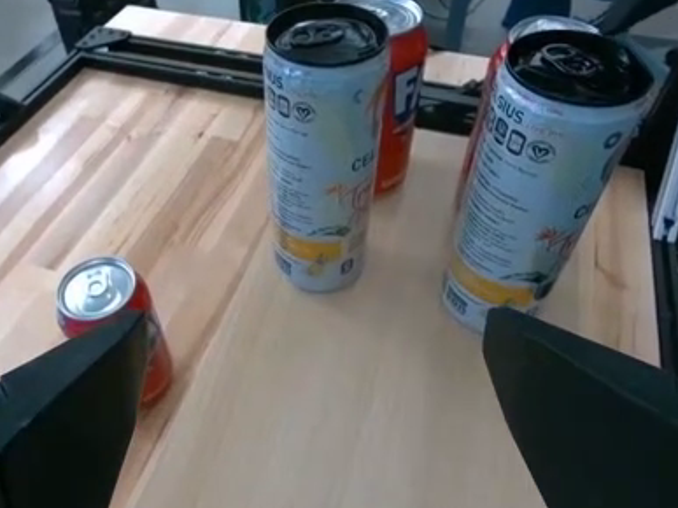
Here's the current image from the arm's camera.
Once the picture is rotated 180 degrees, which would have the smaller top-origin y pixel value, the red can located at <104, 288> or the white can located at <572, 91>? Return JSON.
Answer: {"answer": "the red can"}
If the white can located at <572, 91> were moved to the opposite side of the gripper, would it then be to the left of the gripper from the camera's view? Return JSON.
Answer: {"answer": "yes"}
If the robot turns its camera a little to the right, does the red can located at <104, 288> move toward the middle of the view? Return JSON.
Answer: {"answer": "no"}
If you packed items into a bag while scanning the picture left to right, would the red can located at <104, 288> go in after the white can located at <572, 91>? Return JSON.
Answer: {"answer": "no"}
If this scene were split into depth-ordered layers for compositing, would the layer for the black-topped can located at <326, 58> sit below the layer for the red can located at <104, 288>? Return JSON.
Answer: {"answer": "no"}
